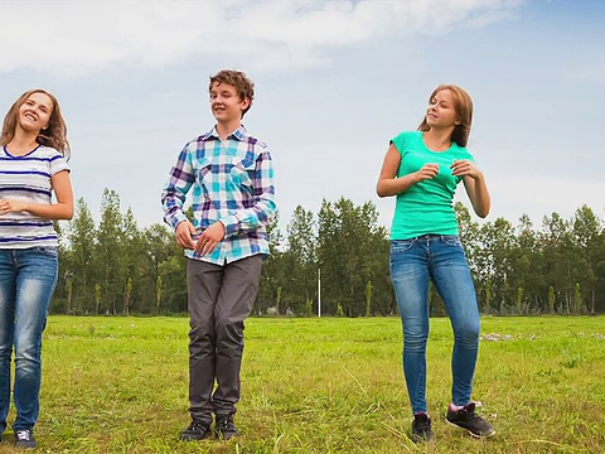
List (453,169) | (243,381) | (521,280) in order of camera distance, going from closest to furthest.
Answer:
(453,169), (243,381), (521,280)

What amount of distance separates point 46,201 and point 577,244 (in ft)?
254

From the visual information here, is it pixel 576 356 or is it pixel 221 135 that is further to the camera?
pixel 576 356

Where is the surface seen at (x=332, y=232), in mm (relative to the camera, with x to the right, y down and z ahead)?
(3128, 602, 71429)

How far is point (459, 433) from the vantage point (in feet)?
14.4

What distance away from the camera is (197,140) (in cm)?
473

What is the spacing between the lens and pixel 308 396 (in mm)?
5828

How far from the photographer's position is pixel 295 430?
174 inches

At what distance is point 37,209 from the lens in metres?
4.25

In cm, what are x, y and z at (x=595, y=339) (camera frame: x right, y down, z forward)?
(653, 252, 1520)

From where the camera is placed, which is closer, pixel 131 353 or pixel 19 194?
pixel 19 194

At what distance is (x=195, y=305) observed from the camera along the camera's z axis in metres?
4.42

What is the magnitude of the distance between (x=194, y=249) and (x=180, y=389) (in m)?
3.00

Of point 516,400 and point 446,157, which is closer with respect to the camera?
point 446,157

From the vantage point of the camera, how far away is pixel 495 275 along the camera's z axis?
243ft

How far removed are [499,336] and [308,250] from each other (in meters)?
56.5

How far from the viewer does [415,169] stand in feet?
14.5

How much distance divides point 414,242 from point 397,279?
0.85 feet

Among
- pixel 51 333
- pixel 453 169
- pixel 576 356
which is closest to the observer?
pixel 453 169

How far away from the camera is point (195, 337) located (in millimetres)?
4380

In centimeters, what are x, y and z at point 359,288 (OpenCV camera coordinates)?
(589, 629, 6938)

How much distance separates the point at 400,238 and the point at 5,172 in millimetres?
2614

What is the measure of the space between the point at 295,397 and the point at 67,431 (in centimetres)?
201
